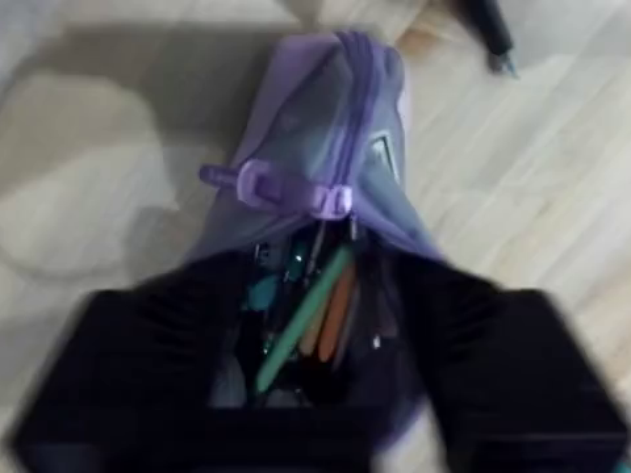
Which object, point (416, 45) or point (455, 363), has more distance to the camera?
point (416, 45)

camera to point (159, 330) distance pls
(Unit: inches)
6.1 inches

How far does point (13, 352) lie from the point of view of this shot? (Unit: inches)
11.0 inches

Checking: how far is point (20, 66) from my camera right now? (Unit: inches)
8.8 inches

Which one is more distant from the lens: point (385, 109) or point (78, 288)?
point (78, 288)

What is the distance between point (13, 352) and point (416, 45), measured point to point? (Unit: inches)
11.3 inches

